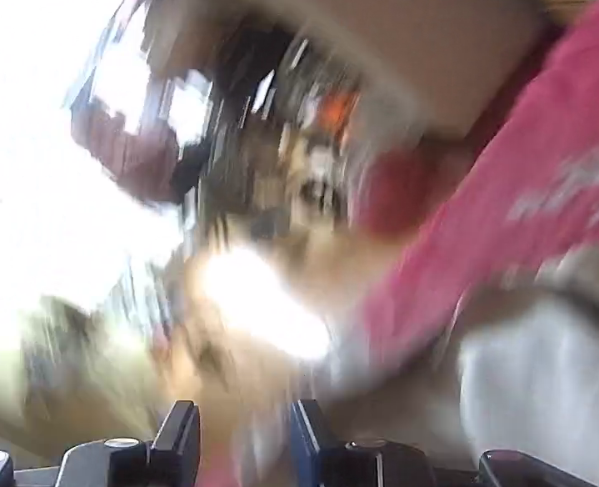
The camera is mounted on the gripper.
**Which has the lower depth value, pixel (493, 359) or pixel (184, 340)?**
Pixel (493, 359).

**Give me the depth of pixel (98, 117). [centimetres] Round it.**
267cm.

**Say the depth of pixel (86, 143). [centimetres] Round it.**
265cm.

